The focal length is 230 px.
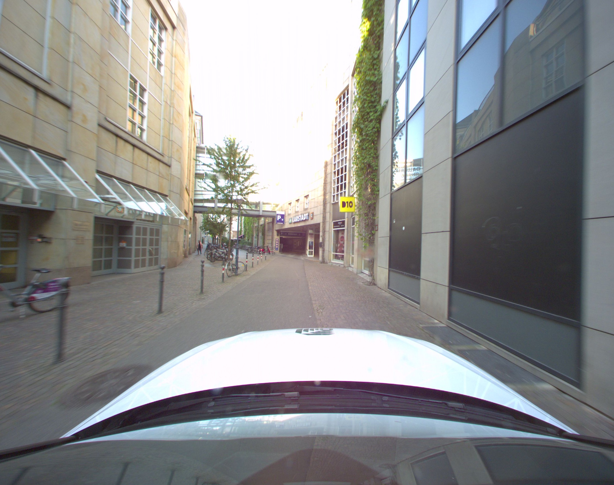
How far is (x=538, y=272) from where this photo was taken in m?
2.64

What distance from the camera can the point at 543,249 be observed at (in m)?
2.62

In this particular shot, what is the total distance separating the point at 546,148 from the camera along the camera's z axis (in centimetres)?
261

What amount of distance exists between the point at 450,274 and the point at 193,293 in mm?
7004

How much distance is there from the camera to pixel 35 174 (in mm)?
6339

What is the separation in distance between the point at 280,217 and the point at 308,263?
1111 centimetres

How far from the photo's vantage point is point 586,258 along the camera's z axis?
2180 millimetres

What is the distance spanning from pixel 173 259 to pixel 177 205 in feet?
9.97

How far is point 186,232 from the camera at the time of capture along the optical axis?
19252mm

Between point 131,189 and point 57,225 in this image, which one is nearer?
point 57,225

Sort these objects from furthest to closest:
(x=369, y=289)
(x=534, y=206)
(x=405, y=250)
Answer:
(x=369, y=289), (x=405, y=250), (x=534, y=206)

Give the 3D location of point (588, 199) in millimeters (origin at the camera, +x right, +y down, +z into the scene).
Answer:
(2626, -389, 2179)

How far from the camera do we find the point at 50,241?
6.92m

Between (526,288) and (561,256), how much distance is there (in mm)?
546

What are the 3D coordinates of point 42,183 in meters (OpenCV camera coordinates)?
(-7.10, -1.50, 6.07)

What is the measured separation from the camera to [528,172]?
2797mm

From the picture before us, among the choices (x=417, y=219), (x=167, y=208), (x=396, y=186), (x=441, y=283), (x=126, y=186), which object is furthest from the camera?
(x=167, y=208)

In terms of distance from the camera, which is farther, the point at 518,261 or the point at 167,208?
the point at 167,208

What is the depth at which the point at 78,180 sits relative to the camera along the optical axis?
7.20 meters

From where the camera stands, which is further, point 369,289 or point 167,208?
point 167,208

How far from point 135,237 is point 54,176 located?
4.67m

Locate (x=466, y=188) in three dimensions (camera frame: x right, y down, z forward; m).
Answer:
(2.63, -0.88, 3.89)

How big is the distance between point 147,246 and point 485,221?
515 inches
